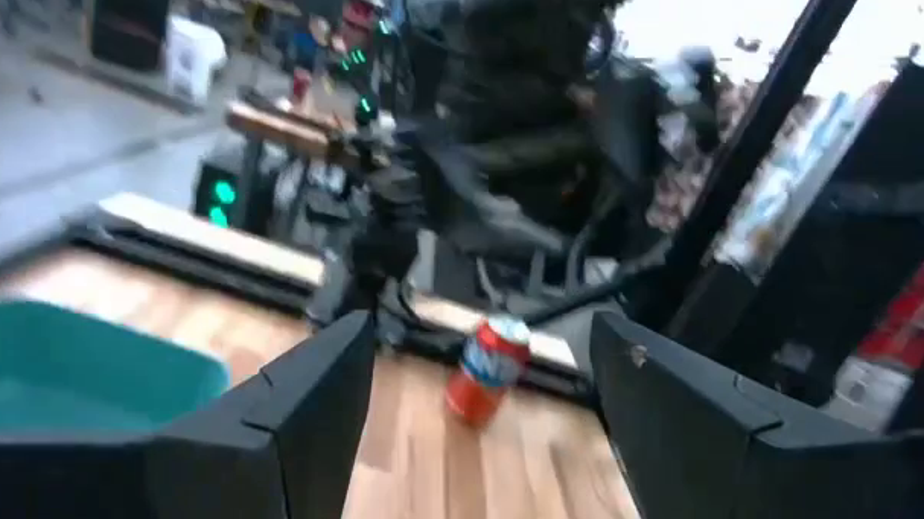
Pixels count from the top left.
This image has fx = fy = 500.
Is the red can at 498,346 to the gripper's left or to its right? right
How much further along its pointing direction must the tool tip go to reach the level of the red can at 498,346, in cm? 36.9 cm
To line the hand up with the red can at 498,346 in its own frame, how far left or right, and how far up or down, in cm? right 4.8 cm; down 22.3 cm
